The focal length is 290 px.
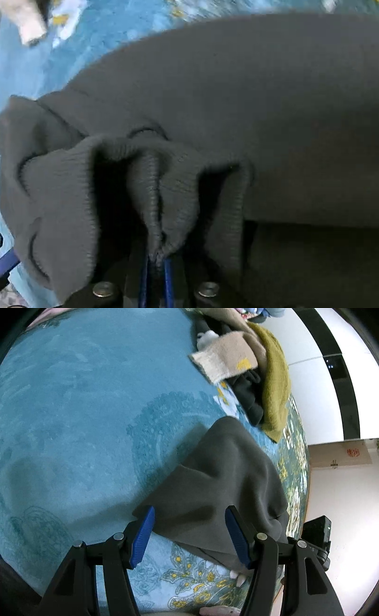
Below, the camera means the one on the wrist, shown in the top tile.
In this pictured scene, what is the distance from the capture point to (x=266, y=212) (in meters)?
0.112

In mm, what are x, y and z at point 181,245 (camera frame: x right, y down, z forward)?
(-2, 34, 104)

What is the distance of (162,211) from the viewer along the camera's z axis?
0.106 metres

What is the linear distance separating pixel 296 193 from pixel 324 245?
26 mm

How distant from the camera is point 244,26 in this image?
119 millimetres

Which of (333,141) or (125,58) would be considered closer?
(333,141)

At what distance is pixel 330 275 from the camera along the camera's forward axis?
102 millimetres

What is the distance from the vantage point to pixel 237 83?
4.64 inches

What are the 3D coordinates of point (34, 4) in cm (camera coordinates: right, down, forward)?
(-18.7, -19.0, 28.6)

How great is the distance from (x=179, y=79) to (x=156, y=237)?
0.072 m

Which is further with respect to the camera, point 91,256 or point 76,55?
point 76,55

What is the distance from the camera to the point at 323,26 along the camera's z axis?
0.343ft

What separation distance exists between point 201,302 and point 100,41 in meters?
0.229

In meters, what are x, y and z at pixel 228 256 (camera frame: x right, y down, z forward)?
(0.016, 0.039, 0.107)

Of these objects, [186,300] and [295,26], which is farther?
[295,26]

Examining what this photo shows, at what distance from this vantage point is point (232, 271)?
0.105 metres

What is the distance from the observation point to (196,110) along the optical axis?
0.420ft

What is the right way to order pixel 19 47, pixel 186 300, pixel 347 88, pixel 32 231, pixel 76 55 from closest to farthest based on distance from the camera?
pixel 186 300 → pixel 347 88 → pixel 32 231 → pixel 76 55 → pixel 19 47

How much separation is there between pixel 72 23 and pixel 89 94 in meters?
0.166

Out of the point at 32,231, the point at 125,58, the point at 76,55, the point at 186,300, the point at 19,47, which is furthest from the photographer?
the point at 19,47

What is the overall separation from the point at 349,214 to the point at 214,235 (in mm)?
55

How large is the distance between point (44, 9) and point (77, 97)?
25.0 cm

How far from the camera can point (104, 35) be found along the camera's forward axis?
0.229 meters
